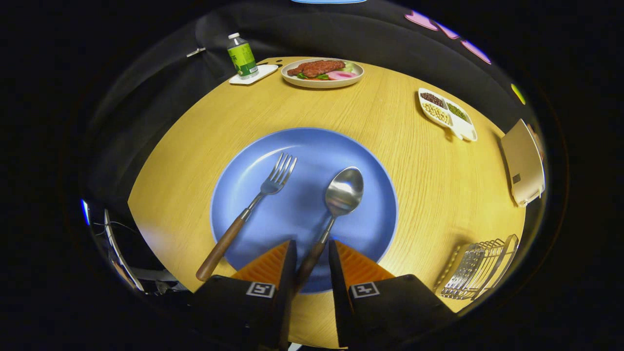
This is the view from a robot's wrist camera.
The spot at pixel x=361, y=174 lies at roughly 19 centimeters from the camera.
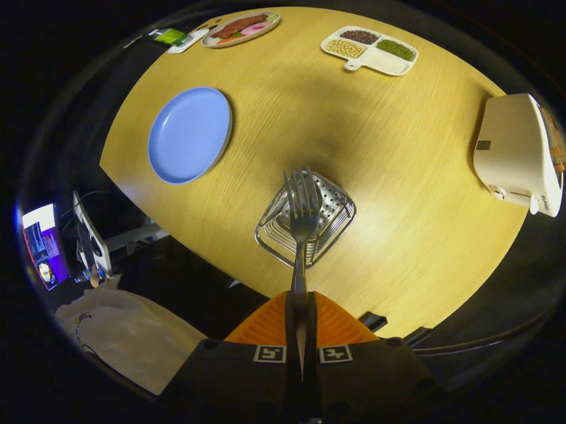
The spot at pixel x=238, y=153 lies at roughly 29 centimeters from the camera.
